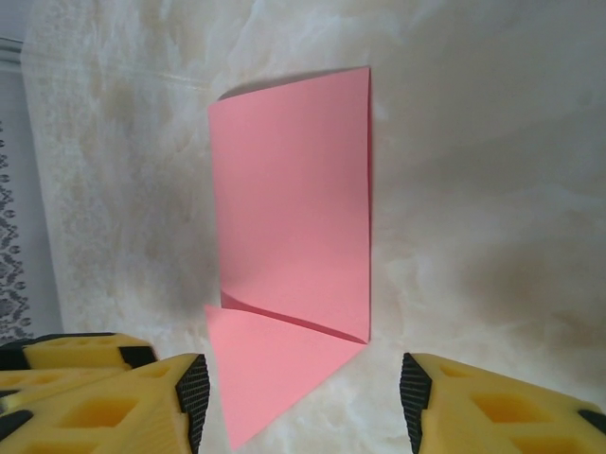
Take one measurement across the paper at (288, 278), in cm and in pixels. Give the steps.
True span ≈ 15.1 cm
Edge pixels: (288, 84), (288, 408)
Apparent span = 408 − 84 = 324 px
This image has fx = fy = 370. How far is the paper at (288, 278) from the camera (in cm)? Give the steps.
Distance from the camera = focal length × true span / apparent span = 370 × 15.1 / 324 = 17.2 cm
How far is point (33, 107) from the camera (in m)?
0.568
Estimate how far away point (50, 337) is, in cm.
19.3
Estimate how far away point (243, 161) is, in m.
0.187
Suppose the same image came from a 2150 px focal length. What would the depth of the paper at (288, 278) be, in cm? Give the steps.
Distance from the camera = focal length × true span / apparent span = 2150 × 15.1 / 324 = 100.2 cm
